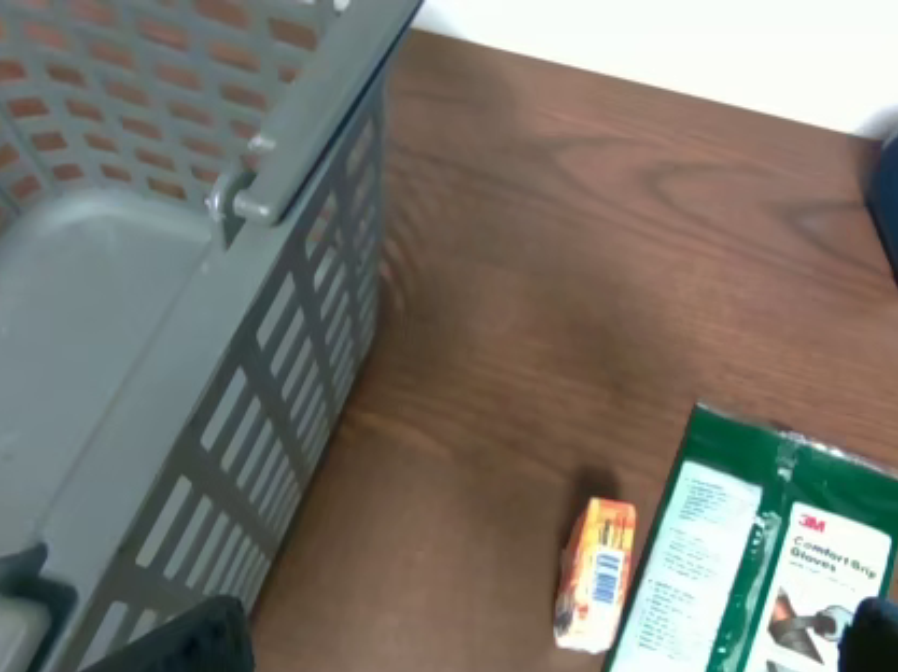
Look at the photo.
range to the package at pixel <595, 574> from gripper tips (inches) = 11
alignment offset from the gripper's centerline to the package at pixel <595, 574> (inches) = right: 1 / down: 7
